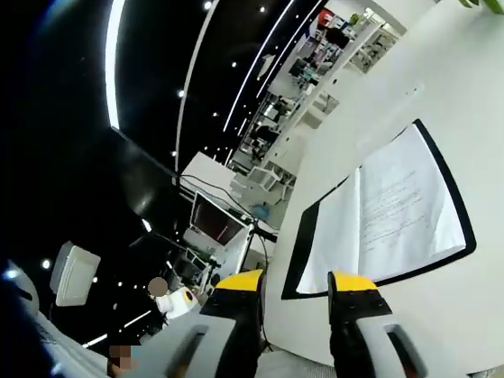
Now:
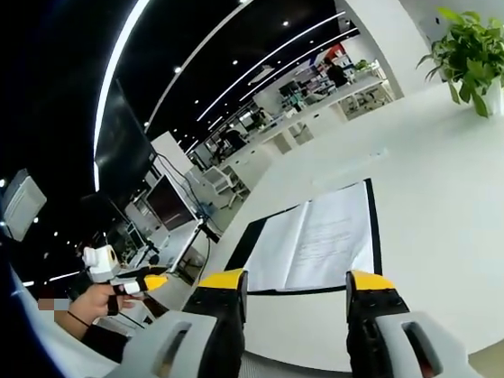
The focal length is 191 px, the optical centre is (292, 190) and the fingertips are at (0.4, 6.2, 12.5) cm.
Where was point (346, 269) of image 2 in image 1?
[430, 241]
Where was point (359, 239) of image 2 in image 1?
[434, 196]
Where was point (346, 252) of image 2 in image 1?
[424, 217]
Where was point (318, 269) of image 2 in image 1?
[394, 249]
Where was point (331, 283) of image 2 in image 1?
[415, 264]
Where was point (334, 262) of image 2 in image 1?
[413, 235]
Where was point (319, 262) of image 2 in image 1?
[393, 240]
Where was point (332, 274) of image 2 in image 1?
[413, 252]
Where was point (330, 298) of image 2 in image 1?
[419, 282]
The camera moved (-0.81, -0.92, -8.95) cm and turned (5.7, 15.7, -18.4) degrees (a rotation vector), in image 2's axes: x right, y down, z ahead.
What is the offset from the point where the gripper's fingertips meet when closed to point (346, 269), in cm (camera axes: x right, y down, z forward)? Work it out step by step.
Same point in image 1: (430, 241)
Lens distortion: too large to triangulate
Depth ~ 31.1 cm
Right of the camera ~ 9.6 cm
Down from the camera ~ 14.0 cm
Offset = (right, down, depth) - fingertips = (9.6, 14.0, 31.1) - (0.4, 6.2, 12.5) = (9.2, 7.8, 18.6) cm
Between the fingers? no
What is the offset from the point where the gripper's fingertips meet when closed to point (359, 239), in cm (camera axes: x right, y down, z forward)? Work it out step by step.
Same point in image 1: (434, 196)
Lens distortion: too large to triangulate
Depth ~ 35.1 cm
Right of the camera ~ 13.1 cm
Down from the camera ~ 9.6 cm
Offset = (right, down, depth) - fingertips = (13.1, 9.6, 35.1) - (0.4, 6.2, 12.5) = (12.7, 3.4, 22.6) cm
Between the fingers? no
